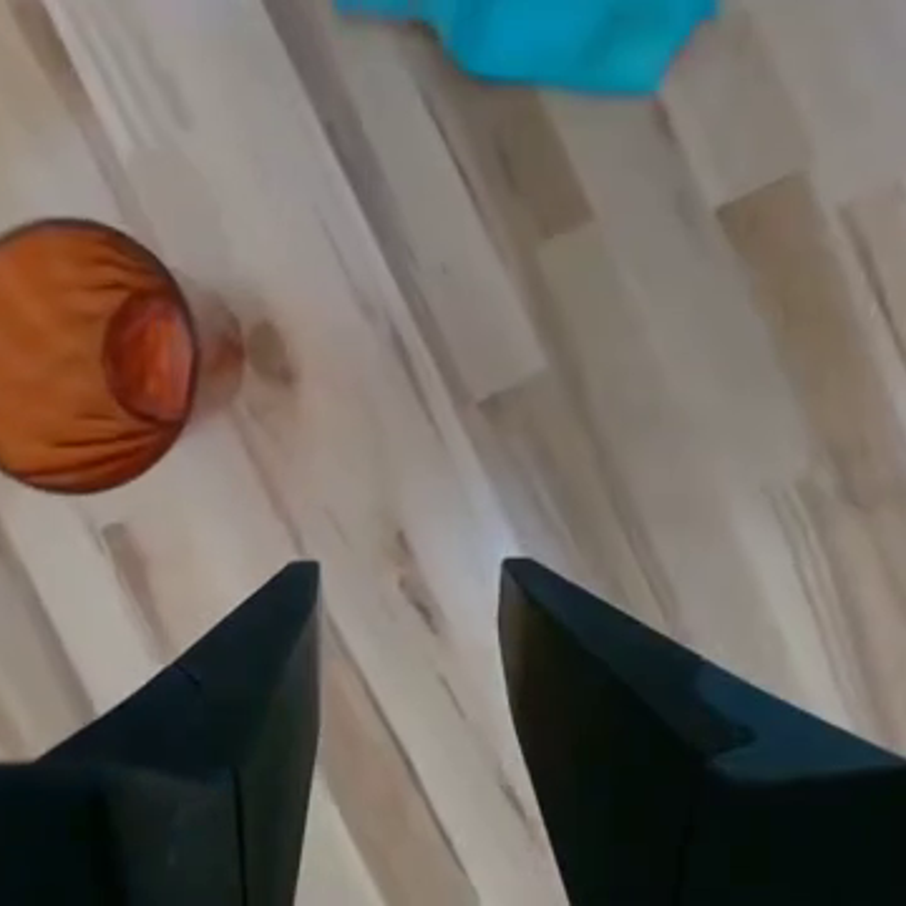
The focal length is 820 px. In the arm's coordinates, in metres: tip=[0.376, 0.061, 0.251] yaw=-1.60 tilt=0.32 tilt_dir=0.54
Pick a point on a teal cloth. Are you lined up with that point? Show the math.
Teal cloth: at (587, 46)
Going straight down, the gripper lands at: (466, 444)
Gap right in the image ≈ 0.046 m
Gap up in the image ≈ 0.162 m
Image right, in the arm's axes = (cos(yaw), sin(yaw)) = (cos(-1.60), sin(-1.60)) = (-0.029, -1.000)
Image up, in the arm's axes = (-sin(yaw), cos(yaw)) = (1.000, -0.029)
Move = gap right * image right + gap up * image up = 0.046 * (-0.029, -1.000) + 0.162 * (1.000, -0.029) = (0.161, -0.051) m
New position = tip + move = (0.376, 0.061) + (0.161, -0.051) = (0.537, 0.010) m
Distance to move = sqrt(0.161^2 + (-0.051)^2) = 0.169 m
Lined up (within 0.02 m)? 0.169 >= 0.02, so no
